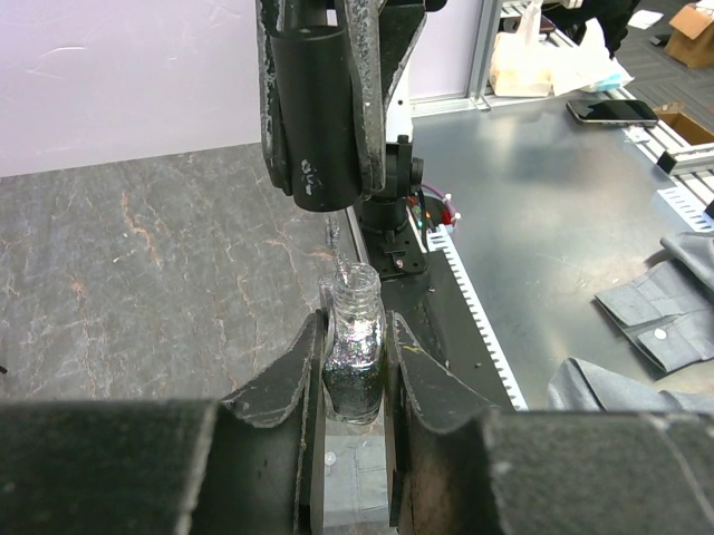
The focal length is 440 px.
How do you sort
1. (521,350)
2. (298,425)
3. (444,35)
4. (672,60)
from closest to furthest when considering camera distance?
(298,425), (521,350), (444,35), (672,60)

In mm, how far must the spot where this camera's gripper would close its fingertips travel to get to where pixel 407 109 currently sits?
384

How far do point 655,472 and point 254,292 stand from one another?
1.791ft

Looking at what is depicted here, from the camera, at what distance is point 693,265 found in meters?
0.529

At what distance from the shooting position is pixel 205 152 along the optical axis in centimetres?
74.5

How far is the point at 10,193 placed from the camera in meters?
0.687

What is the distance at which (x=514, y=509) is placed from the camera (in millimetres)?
35

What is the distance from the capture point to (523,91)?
825 mm

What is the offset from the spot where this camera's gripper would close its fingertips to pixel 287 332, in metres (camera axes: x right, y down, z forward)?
(-0.088, 0.057, 0.367)

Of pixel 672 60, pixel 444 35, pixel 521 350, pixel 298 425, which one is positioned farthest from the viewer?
pixel 672 60

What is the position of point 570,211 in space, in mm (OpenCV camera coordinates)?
(302, -84, 634)

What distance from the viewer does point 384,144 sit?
0.099 meters

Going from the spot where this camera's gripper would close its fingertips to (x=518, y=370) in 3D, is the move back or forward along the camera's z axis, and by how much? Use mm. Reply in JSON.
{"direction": "forward", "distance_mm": 329}

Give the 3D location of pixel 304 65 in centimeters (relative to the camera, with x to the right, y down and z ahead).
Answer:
(-1.1, -3.8, 8.1)

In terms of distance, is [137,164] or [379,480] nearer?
[379,480]

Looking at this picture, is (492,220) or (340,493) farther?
(492,220)

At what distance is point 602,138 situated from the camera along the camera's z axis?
746 mm

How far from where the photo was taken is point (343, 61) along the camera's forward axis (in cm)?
8.4

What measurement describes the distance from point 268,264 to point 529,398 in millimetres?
356

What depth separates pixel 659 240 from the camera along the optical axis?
0.596 m

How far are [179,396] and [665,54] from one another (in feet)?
10.920

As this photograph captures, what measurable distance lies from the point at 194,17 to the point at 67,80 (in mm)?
226

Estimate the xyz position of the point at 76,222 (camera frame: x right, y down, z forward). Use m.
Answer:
(-0.425, -0.069, 0.641)

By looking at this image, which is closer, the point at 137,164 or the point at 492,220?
the point at 492,220

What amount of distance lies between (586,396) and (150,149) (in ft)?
2.553

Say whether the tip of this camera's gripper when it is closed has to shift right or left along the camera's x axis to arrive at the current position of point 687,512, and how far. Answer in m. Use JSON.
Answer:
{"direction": "right", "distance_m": 0.024}

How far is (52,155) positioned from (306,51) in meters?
0.872
